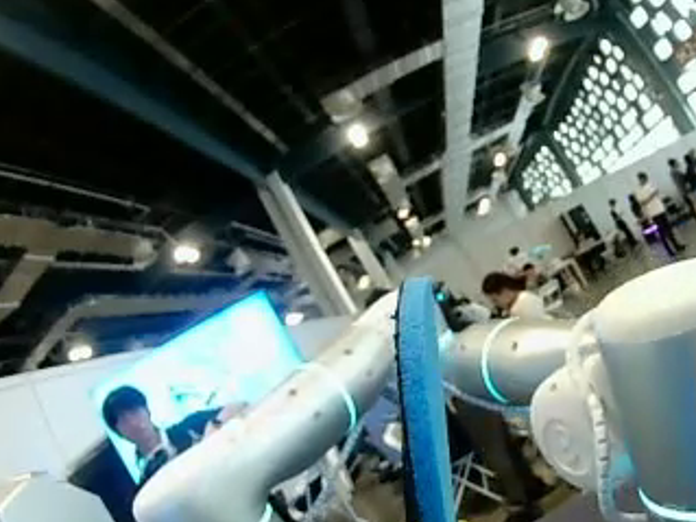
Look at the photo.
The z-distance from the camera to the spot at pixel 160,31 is 385 cm.
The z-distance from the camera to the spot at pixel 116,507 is 231 cm.
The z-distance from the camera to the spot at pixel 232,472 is 40 cm.
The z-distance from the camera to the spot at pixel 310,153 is 666 cm.
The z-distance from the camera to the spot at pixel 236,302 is 221 cm.
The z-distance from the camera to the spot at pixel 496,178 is 741 cm.
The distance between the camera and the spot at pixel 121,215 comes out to 551 cm.
